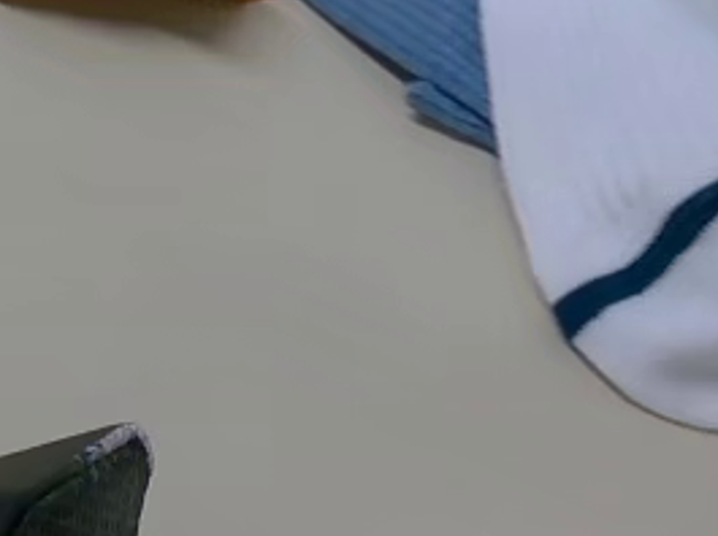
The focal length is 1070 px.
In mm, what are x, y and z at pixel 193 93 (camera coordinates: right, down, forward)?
(-35, -36, 229)

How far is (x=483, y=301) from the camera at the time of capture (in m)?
0.190

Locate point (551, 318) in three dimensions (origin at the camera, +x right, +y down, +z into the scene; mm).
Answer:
(35, 9, 189)

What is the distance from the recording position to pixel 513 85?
21.7 centimetres

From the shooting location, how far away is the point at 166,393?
17.0 centimetres

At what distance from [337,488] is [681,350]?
6.3 centimetres

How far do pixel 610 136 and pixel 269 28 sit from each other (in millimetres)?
89

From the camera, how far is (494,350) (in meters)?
0.182

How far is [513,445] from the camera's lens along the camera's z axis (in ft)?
0.548

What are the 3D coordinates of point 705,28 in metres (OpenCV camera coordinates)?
(0.073, -0.050, 0.224)

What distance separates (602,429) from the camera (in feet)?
0.560

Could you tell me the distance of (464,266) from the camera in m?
0.197

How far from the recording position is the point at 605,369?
178 millimetres

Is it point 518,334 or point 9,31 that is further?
point 9,31

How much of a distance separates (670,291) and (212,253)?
81 millimetres

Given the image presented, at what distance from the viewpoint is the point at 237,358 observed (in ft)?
0.578

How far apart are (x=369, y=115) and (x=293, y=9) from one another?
0.044 m

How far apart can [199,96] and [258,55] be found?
2.1 cm

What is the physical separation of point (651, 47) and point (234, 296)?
0.328 ft
